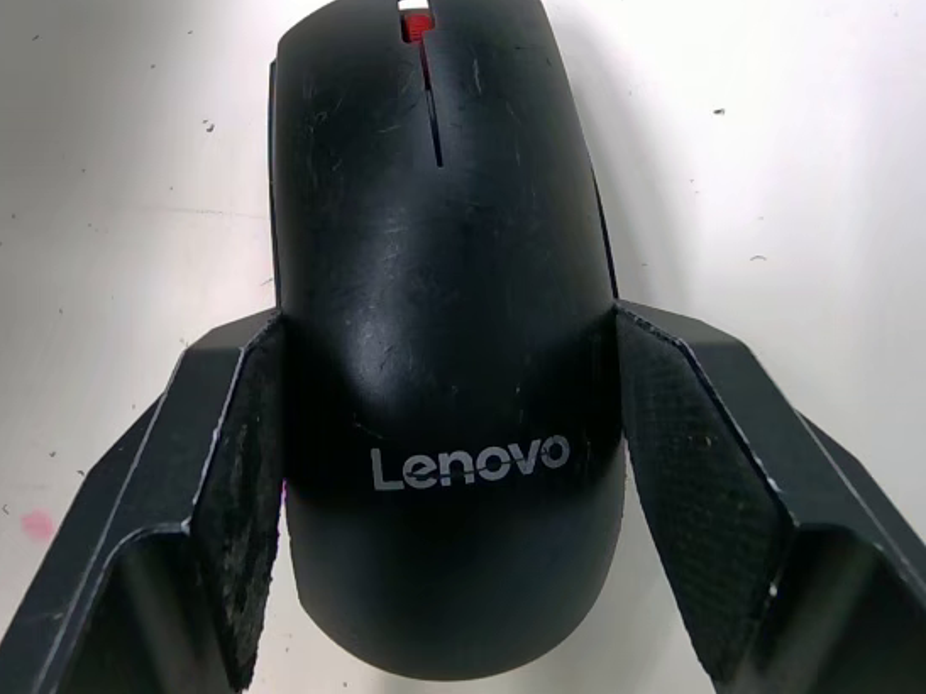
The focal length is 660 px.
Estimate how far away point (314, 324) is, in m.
0.09
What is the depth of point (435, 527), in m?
0.08
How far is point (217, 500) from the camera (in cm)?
6.1
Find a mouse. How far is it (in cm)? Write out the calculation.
Position in the image: (446, 291)
Edge pixels: (287, 324), (611, 308)
Size in the image = √((611 − 287)² + (324 − 308)²) = 324 px
Real size ≈ 4.7 cm
Depth = focal length × real size ÷ size in the image = 660 × 4.7 ÷ 324 = 9.6 cm
